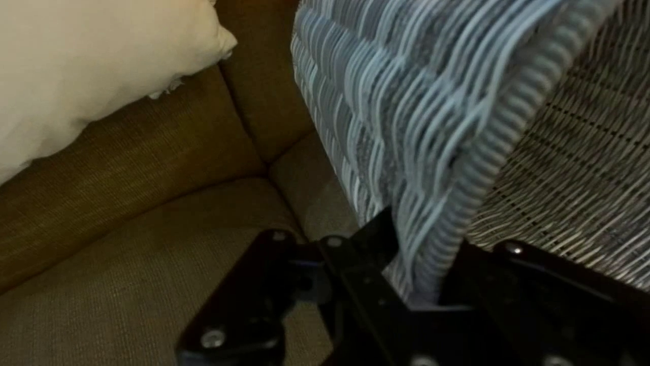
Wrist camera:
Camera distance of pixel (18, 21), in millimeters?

Depth: 266 millimeters.

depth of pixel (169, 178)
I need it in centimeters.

Pixel (169, 178) sits about 52.0 centimeters away.

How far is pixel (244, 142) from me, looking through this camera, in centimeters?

Maybe 55.1 centimeters.

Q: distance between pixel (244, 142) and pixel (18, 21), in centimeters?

Estimated: 30.6 centimeters.

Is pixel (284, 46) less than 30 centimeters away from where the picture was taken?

nope

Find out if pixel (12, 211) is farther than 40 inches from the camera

nope

